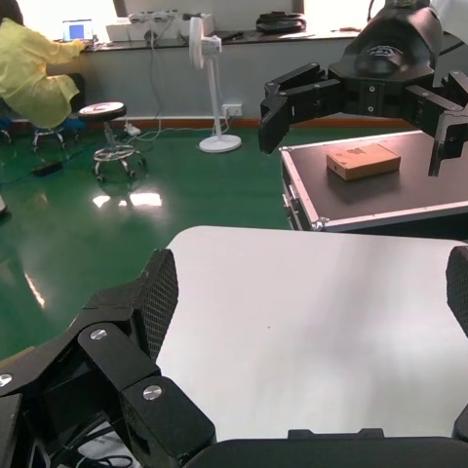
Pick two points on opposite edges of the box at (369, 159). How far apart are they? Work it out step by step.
True size ~ 26.7 cm
Edges: (329, 169), (395, 154)
Size in pixels = sqrt((395 - 329)**2 + (169 - 154)**2) = 68 px
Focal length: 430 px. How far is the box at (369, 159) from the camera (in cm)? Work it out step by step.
Depth = focal length * true size / size in pixels = 430 * 26.7 / 68 = 168.8 cm
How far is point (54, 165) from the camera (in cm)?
299.3
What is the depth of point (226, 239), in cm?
83.2
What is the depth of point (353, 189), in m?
1.530
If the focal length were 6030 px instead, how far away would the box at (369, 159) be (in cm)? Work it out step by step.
Depth = focal length * true size / size in pixels = 6030 * 26.7 / 68 = 2367.7 cm
